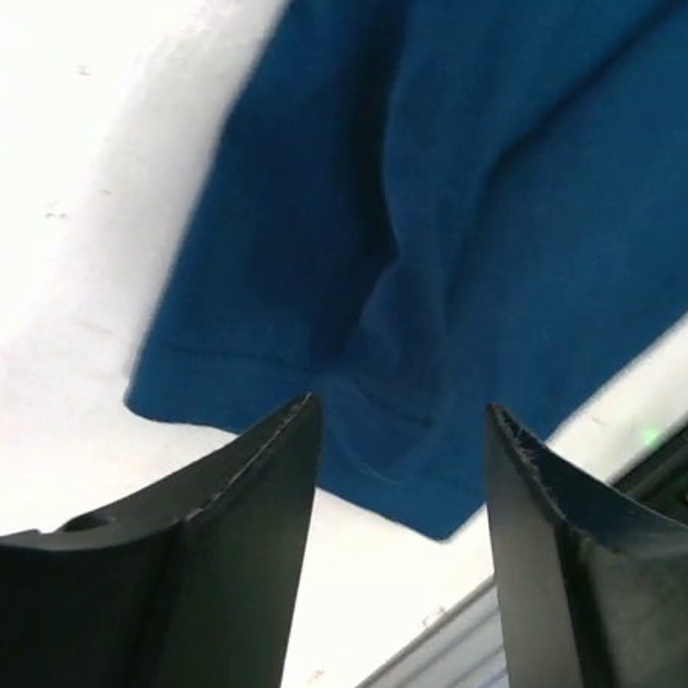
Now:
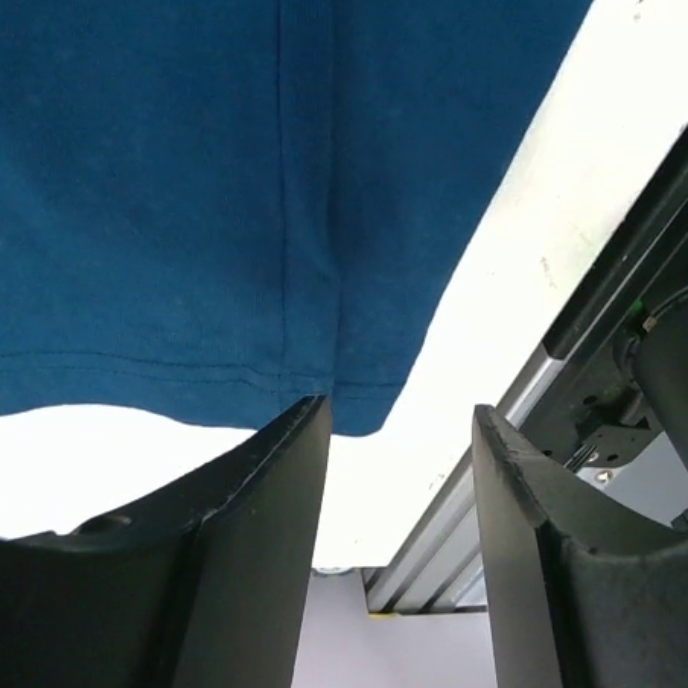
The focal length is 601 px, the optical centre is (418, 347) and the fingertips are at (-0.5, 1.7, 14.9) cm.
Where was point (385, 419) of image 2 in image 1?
[455, 530]
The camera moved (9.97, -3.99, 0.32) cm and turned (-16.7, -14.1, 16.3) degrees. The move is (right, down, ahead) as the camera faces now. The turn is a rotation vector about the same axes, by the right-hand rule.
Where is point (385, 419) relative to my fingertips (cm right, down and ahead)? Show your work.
Same point in image 1: (455, 530)
Lens distortion: small
Without the rotation = (455, 530) rotated by (16.7, 14.1, -16.3) degrees = (630, 317)
Disparity in x = 630 − 385 = 245 px
Pixels from centre = 630 − 418 = 212 px
Depth = (focal length × move right − pixels from centre × move ahead) ÷ disparity = (601 × 9.97 − 212 × 0.32) ÷ 245 = (5991.97 − 67.84) ÷ 245 = 5924.13 ÷ 245 = 24.2 cm
Right of the camera = (x − centre x) × depth ÷ focal length = (385 − 418) × 24.2 ÷ 601 = -1.3 cm
Down from the camera = (y − centre y) × depth ÷ focal length = (419 − 347) × 24.2 ÷ 601 = 2.9 cm
From the fingertips = (right, down, depth) − fingertips = (-1.3, 2.9, 24.2) − (-0.5, 1.7, 14.9) = (-0.8, 1.2, 9.3) cm
Between the fingers? no
